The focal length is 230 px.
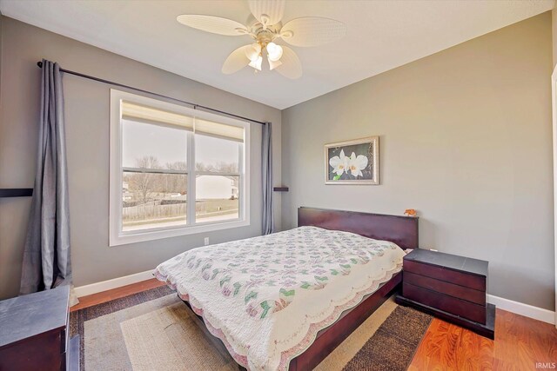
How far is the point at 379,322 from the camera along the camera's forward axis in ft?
6.61

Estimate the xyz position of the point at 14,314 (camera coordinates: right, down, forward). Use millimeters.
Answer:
(-1617, 794, 1380)

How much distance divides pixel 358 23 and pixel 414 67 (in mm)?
1166

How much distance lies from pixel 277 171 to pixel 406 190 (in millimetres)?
2358

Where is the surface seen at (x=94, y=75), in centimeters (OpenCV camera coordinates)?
(-209, -125, 256)

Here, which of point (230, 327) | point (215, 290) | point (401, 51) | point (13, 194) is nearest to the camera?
point (230, 327)

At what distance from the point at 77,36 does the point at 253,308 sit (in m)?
3.24

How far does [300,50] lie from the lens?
2607 millimetres

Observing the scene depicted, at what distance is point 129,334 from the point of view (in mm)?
1846

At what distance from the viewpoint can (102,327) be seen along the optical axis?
1942 mm

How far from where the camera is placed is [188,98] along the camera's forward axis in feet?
10.8

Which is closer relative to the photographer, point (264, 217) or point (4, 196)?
point (4, 196)

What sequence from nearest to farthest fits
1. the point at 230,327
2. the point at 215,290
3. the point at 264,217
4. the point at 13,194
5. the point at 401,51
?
the point at 230,327 < the point at 215,290 < the point at 13,194 < the point at 401,51 < the point at 264,217

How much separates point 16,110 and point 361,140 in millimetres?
3905

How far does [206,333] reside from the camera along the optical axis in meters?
1.85

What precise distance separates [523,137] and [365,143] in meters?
1.57

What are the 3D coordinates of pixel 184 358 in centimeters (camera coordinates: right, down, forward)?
(-67, 123, 160)

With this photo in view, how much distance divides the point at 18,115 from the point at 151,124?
1.19 m

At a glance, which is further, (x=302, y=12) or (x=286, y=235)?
(x=286, y=235)

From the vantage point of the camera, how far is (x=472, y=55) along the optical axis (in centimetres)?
242

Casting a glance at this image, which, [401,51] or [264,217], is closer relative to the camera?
[401,51]

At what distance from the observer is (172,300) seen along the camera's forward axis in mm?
2396

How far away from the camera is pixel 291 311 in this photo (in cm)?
140
